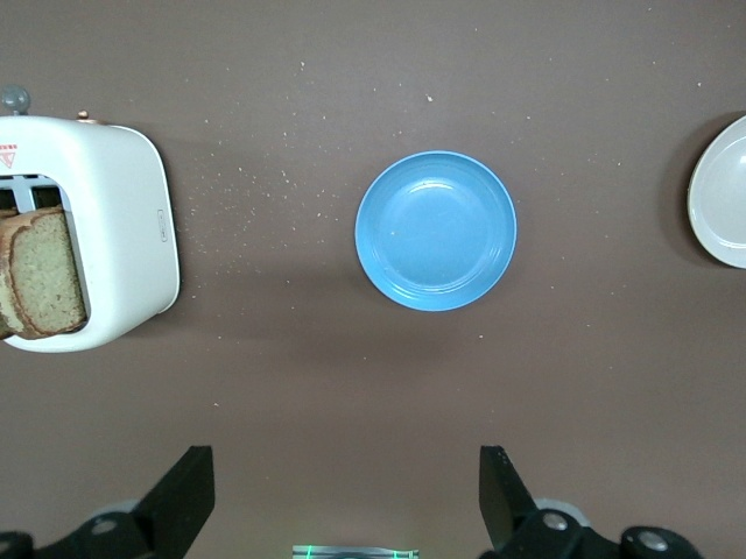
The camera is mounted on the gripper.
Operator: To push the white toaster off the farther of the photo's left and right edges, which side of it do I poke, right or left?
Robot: left
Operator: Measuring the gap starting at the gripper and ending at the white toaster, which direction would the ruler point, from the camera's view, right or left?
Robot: left
